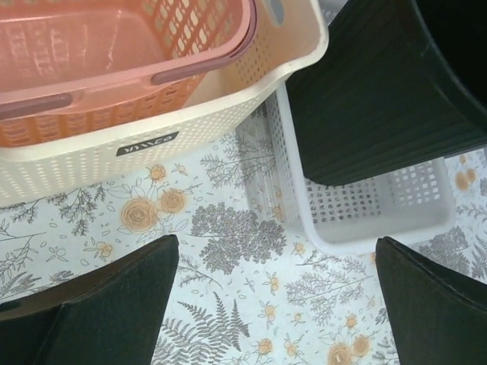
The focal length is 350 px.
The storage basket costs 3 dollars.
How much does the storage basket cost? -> 3 dollars
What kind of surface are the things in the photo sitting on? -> They are on a pale surface printed with flowers and leaves.
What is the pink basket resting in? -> A cream-coloured basket
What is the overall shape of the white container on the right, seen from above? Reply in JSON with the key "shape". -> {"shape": "rounded rectangle"}
100 mm forward along the gripper axis — would that still leave it short of the pink basket @ (60,49)? -> yes
